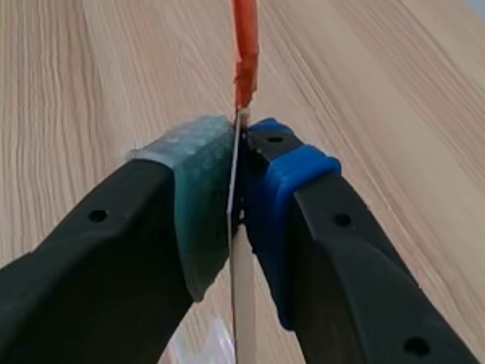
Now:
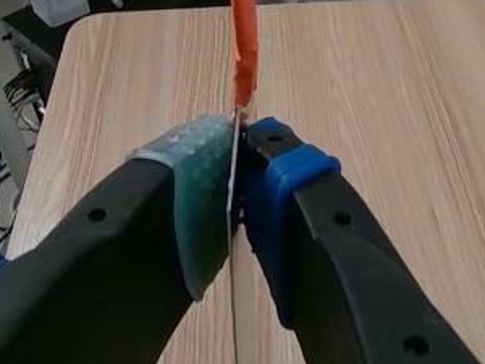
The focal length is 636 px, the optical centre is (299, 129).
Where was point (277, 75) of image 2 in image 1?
[117, 40]
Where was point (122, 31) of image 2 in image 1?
out of view
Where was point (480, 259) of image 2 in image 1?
[364, 195]
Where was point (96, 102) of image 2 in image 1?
out of view
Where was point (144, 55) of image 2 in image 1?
out of view
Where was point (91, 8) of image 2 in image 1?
out of view
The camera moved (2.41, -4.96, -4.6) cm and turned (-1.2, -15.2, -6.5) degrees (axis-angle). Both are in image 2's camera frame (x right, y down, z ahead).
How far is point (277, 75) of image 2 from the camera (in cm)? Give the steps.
Match in image 1: (117, 40)
Lens distortion: small
Corrected for the turn = (117, 40) rotated by (1.2, 15.2, 6.5) degrees = (301, 20)
Disparity in y = 20 - 75 = -55 px
Pixels from centre = 20 - 129 = -109 px
Depth = (focal length * move down - pixels from centre * move ahead) / disparity = (636 * (-4.96) - (-109) * (-4.6)) / (-55) = (-3154.56 - 501.4) / (-55) = -3655.96 / (-55) = 66.5 cm
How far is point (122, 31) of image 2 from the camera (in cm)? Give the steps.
Match in image 1: out of view, so can't triangulate
Depth ≈ 71.9 cm
